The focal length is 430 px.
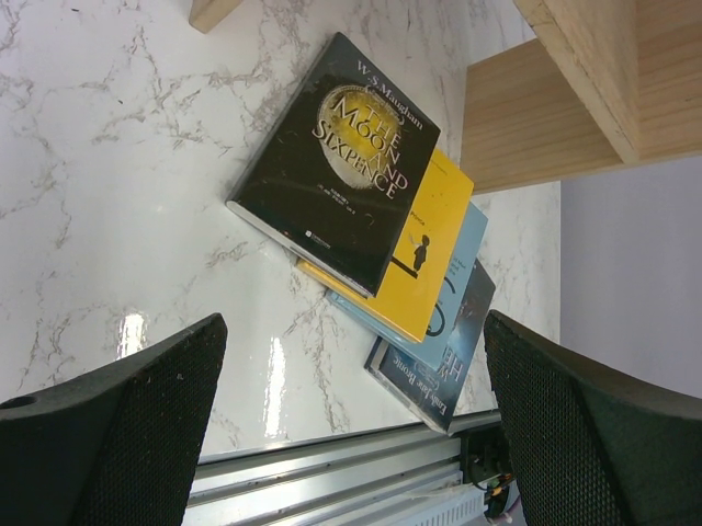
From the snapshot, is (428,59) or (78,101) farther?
(428,59)

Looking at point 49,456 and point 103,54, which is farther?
point 103,54

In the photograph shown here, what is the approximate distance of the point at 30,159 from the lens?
9.82 inches

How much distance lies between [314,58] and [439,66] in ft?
0.745

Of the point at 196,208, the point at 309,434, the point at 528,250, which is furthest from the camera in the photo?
the point at 528,250

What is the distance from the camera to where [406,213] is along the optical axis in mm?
426

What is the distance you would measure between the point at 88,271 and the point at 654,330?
0.863 meters

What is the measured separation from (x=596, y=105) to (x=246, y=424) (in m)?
0.388

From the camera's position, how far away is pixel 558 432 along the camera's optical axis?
0.091 metres

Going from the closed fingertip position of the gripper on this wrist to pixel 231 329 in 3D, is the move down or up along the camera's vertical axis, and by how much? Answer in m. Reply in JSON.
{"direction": "down", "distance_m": 0.032}

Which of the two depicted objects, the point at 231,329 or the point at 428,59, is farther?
the point at 428,59

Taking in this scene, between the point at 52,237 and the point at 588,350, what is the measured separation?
874 mm

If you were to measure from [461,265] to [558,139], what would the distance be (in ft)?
0.606

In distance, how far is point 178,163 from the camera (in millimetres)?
312

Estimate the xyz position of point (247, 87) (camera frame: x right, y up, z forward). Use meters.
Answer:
(-0.091, 0.148, 0.357)

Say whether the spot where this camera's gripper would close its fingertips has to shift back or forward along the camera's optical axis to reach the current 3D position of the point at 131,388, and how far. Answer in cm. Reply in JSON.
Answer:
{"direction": "back", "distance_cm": 6.3}

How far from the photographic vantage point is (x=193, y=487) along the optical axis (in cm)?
30.7

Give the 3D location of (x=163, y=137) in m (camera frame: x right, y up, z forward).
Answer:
(-0.138, 0.091, 0.306)

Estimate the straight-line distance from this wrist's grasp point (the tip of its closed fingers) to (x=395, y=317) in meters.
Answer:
0.271

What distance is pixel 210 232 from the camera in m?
0.328

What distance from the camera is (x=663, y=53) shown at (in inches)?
17.17

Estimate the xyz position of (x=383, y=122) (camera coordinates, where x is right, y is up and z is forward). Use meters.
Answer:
(0.026, 0.142, 0.426)

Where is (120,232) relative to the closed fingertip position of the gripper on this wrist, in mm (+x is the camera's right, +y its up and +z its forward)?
(-155, 40, 133)

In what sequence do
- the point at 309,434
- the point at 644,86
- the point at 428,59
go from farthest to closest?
the point at 428,59, the point at 644,86, the point at 309,434

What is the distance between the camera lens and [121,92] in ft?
0.940

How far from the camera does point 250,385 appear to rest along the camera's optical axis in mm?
347

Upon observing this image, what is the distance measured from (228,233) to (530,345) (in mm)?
277
